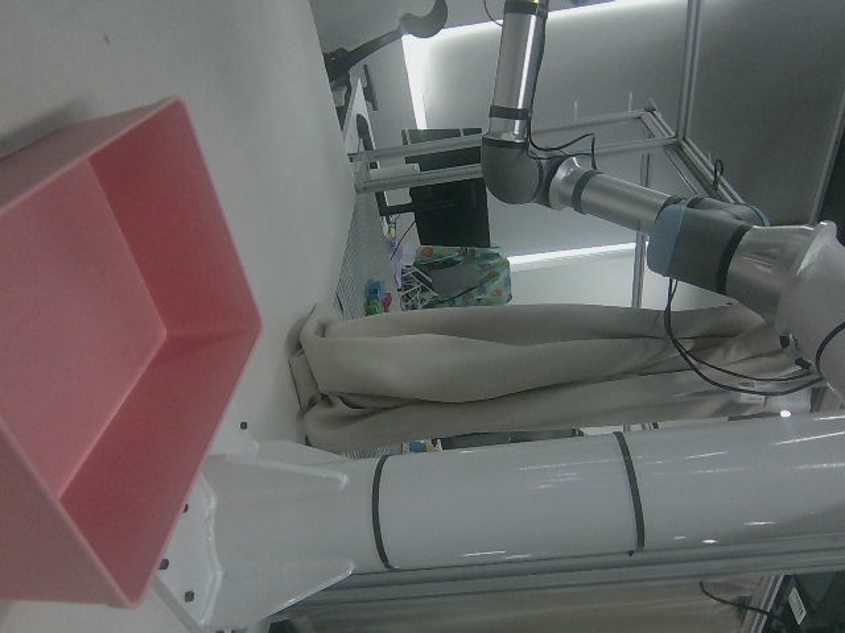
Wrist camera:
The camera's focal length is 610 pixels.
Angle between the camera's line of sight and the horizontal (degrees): 6
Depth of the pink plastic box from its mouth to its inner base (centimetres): 9.7
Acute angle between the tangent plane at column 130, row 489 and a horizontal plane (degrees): 89
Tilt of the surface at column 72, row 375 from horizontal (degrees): 1
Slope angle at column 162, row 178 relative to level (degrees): 89
